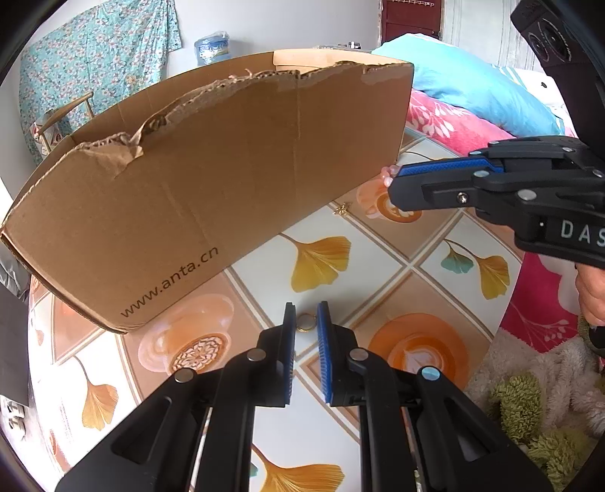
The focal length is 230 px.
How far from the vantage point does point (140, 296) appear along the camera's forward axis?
0.316 ft

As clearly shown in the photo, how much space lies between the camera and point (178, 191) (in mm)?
80

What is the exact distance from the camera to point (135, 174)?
6.2cm

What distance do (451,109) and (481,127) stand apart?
0.057 m

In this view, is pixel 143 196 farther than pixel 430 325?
No

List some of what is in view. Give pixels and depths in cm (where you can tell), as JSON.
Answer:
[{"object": "gold ring", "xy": [306, 323]}, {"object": "patterned tablecloth", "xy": [378, 273], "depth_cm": 12.5}]

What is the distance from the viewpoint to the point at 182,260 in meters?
0.104

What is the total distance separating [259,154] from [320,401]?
0.112 metres

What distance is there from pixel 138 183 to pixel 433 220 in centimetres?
17.4

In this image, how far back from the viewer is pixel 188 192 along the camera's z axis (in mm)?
84

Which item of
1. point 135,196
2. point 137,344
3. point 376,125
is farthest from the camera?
point 376,125

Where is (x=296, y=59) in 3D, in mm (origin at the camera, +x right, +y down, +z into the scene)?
(-7, -216, 192)

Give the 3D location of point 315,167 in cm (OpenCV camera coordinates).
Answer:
(0.7, -5.0, 12.6)

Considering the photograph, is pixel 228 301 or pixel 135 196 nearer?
pixel 135 196

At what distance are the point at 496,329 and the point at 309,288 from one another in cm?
11.6

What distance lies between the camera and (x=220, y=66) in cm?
18.4

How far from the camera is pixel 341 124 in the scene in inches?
4.54

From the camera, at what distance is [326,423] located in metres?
0.080
